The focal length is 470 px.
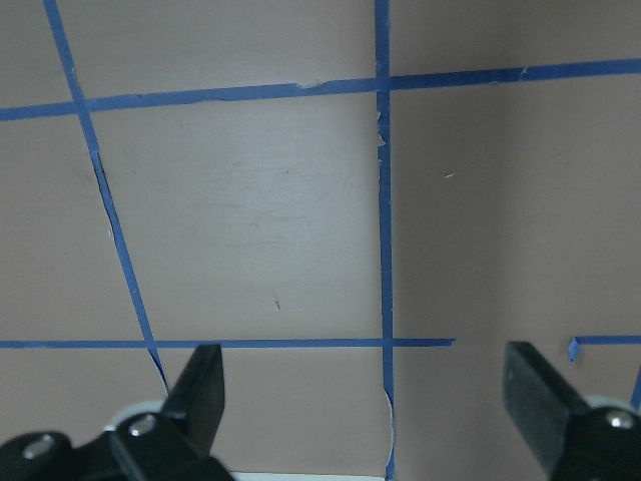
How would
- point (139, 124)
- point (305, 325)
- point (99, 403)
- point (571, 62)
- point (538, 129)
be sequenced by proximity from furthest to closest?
point (99, 403) > point (305, 325) > point (139, 124) > point (538, 129) > point (571, 62)

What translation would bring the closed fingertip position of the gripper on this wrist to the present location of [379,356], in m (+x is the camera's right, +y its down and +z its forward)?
(0.038, 0.075, 0.297)

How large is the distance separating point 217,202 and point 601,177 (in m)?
0.308

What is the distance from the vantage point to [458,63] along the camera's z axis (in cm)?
33.4

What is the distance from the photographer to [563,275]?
400 millimetres

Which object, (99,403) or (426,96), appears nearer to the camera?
(426,96)

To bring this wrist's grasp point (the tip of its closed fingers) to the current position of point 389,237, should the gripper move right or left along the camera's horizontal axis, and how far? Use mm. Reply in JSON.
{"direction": "right", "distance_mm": 40}

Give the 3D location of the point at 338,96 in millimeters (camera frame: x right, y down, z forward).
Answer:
(7, -107, 351)

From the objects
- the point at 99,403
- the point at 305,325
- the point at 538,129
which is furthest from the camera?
the point at 99,403

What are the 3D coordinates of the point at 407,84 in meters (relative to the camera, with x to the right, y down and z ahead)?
(0.058, -0.113, 0.344)

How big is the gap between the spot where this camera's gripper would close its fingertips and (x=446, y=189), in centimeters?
24.5

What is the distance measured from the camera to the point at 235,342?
18.26 inches

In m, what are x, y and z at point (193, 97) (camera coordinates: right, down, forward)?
(-0.104, -0.109, 0.361)

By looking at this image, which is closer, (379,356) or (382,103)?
(382,103)

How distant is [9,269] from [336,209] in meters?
0.323

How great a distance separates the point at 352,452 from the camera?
51.9cm

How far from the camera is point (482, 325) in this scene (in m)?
0.430

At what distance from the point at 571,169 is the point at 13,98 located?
17.49 inches

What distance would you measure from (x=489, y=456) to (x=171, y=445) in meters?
0.498

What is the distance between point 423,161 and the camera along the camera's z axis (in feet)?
1.207

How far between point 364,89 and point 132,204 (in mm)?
220

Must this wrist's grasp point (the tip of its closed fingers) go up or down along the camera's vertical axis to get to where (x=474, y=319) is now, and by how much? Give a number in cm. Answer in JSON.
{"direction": "down", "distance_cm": 3.4}

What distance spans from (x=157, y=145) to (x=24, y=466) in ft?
1.077

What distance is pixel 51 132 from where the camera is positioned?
1.261 feet

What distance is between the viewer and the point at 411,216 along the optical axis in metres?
0.389

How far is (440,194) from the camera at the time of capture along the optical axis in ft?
1.242
